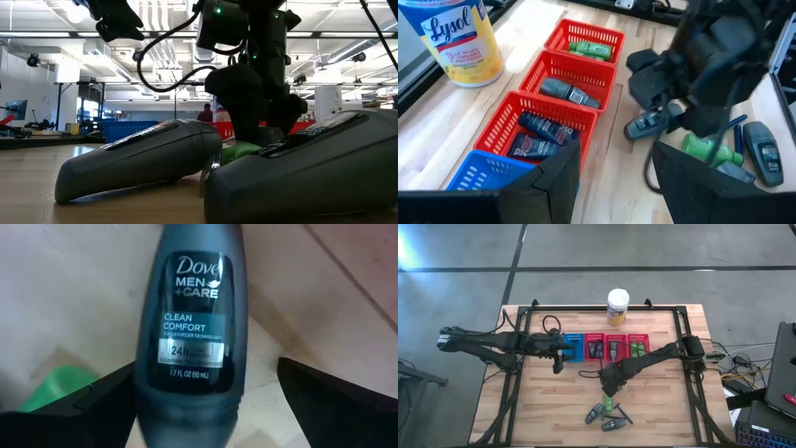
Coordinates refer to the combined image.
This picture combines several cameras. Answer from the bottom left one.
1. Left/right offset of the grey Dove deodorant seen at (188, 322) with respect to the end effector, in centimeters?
left: 1.4
